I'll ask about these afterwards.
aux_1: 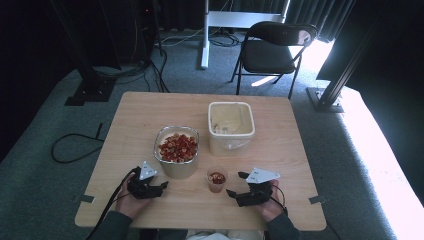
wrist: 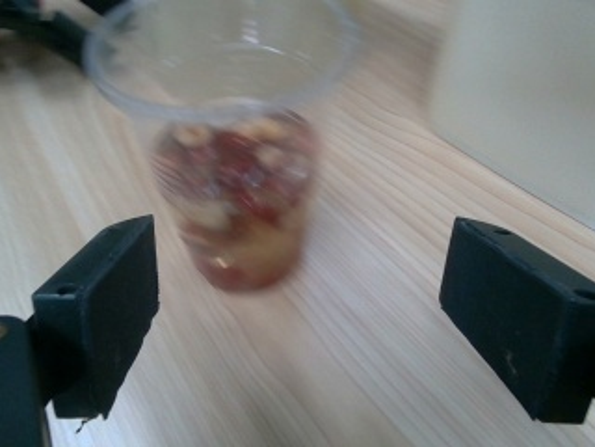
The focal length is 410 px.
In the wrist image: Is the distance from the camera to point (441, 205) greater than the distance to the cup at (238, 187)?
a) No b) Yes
b
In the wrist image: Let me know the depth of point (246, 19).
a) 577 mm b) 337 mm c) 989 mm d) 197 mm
d
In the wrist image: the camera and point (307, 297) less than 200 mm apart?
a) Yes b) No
a
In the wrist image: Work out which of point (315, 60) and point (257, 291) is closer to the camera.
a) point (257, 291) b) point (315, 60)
a
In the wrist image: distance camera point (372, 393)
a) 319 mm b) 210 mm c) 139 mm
c
